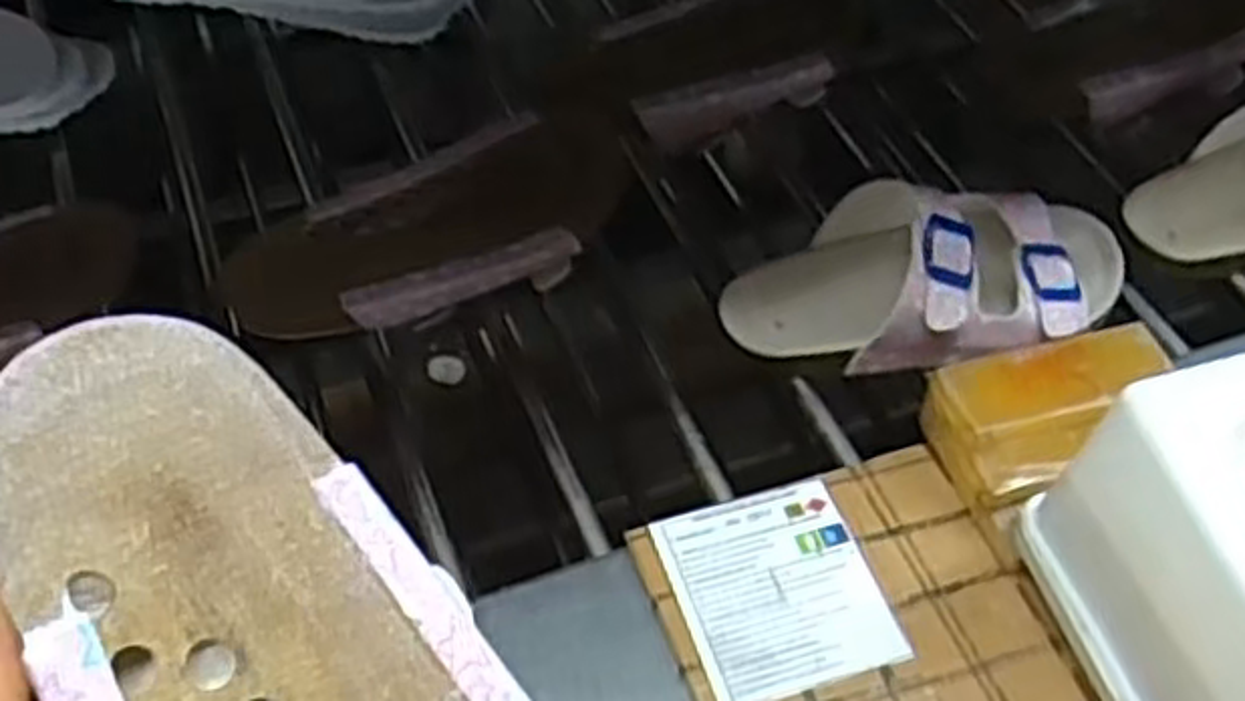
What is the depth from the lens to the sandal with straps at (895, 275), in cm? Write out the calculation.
Edge pixels: (721, 293), (1123, 249)
Actual size across the view ≈ 20.0 cm
Size in the image = √((1123 − 721)² + (293 − 249)²) = 404 px
Focal length ≈ 1250 px
Depth = focal length × actual size / size in the image = 1250 × 20.0 / 404 = 61.9 cm
